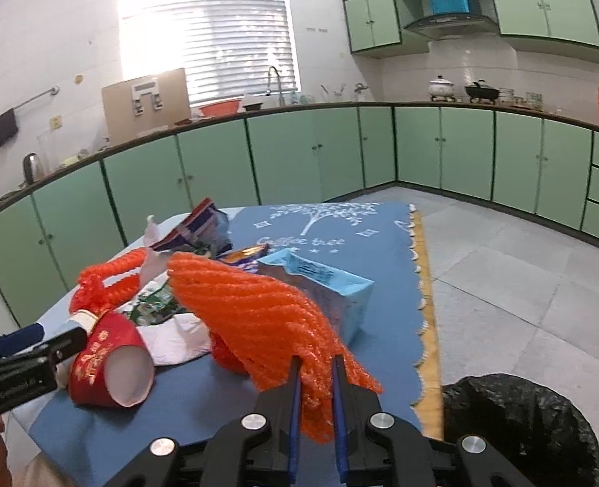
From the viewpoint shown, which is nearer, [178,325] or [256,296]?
[256,296]

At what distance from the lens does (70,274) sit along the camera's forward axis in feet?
4.366

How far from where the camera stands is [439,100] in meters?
2.187

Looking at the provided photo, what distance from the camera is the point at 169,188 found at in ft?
5.198

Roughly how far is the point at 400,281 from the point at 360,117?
2.229 metres

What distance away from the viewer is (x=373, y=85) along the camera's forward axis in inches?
113.14

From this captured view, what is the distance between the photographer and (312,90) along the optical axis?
250.6cm

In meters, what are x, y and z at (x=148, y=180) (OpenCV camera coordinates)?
(-0.839, -0.378, 1.501)

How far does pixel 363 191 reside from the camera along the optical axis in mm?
2437

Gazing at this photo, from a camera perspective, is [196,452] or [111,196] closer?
[196,452]

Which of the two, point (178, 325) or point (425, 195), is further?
point (425, 195)

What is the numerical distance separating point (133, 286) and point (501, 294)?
1258 millimetres

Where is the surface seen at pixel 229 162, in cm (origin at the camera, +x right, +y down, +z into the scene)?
(-42.7, -50.2, 175.4)

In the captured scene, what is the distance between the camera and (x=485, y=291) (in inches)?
41.68

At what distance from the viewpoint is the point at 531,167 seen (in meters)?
1.541

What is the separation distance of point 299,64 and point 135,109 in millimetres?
1523

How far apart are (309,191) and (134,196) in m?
1.184

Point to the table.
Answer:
(393, 267)
